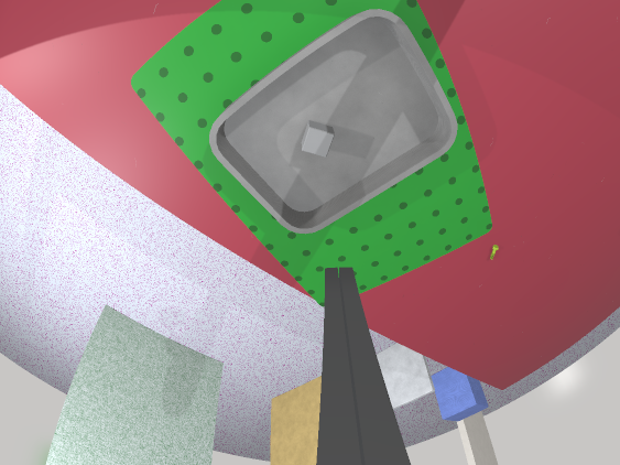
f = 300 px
Operator: From where this photo was taken, how far away is the tray located at (x=348, y=97), in centimeters?
Robot: around 29.6 cm
Operator: Is the point at (x=548, y=58) nearer the camera than the point at (x=80, y=365) is?
Robot: yes
Operator: depth check: the point at (x=12, y=283) vs the block located at (x=317, y=138), which is farther
Robot: the point at (x=12, y=283)
Operator: What depth does the camera see the point at (x=58, y=3) at, in centimeters?
Robot: around 19.3 cm
Operator: Which one is closer to the lens, the point at (x=470, y=98) or the point at (x=387, y=196), in this image?
Robot: the point at (x=470, y=98)
Operator: How far into the scene is the point at (x=108, y=41), counting from the camera, in centimeters?
Robot: around 23.7 cm
Operator: What's the distance between the tray located at (x=348, y=97) and the block located at (x=317, y=138), in centimeters?
Robot: around 5.7 cm
